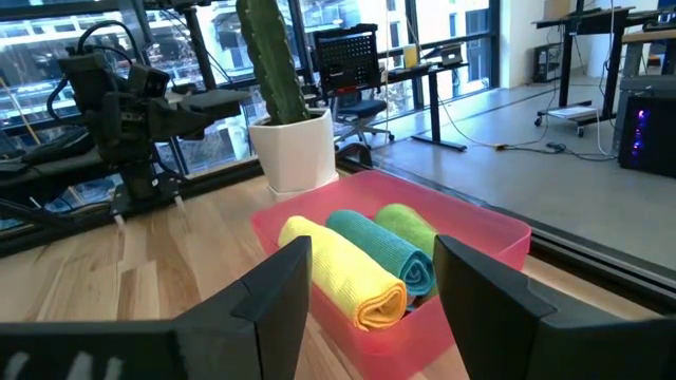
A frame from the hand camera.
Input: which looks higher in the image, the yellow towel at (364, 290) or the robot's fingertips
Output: the robot's fingertips
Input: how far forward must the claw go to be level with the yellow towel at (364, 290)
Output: 11.0 centimeters
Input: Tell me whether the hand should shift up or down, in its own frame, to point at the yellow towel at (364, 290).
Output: down
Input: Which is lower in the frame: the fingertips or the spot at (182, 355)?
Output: the spot at (182, 355)
